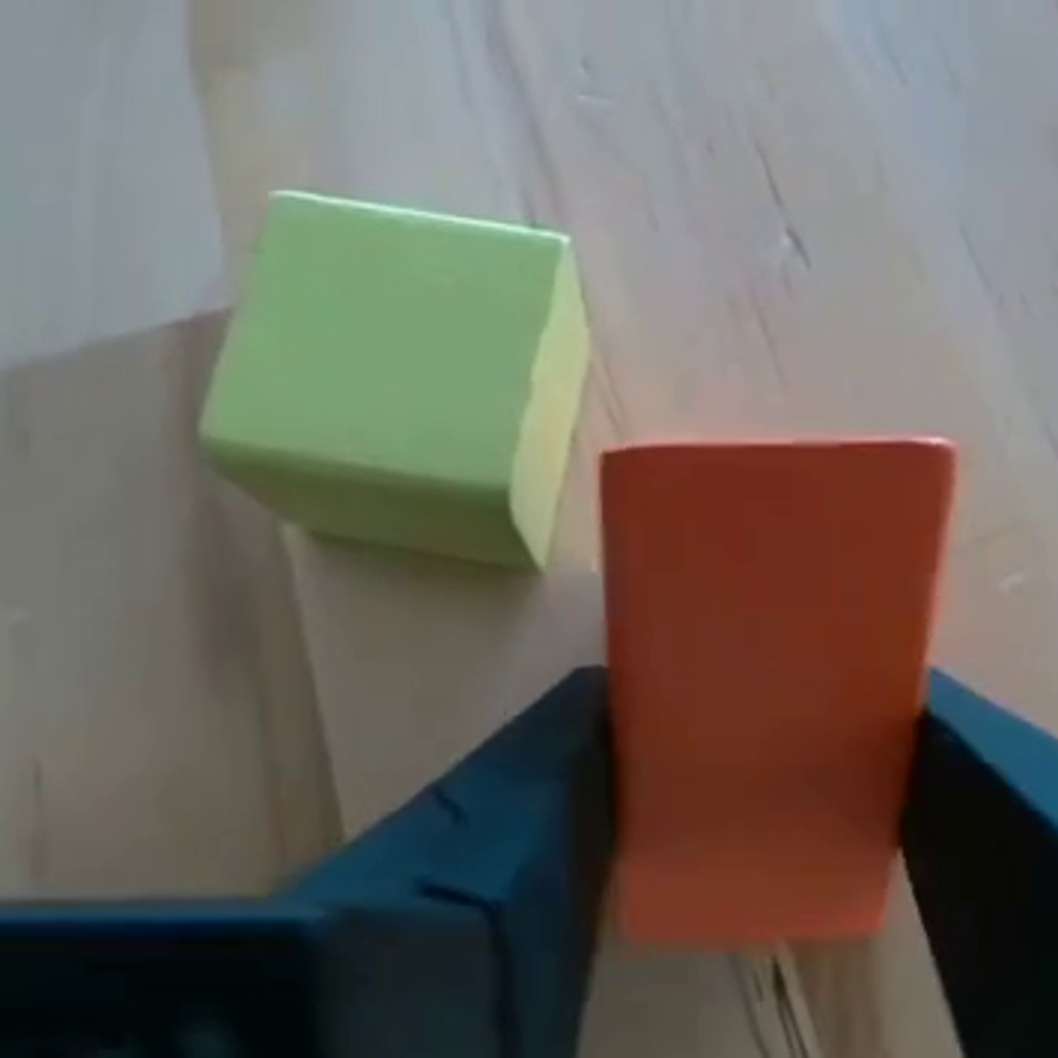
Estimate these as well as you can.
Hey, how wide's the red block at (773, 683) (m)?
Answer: 0.030 m
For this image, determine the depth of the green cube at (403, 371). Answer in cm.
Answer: 8.9 cm
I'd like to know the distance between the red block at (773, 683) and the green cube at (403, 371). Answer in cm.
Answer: 4.5 cm
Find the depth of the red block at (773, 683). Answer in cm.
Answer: 9.0 cm
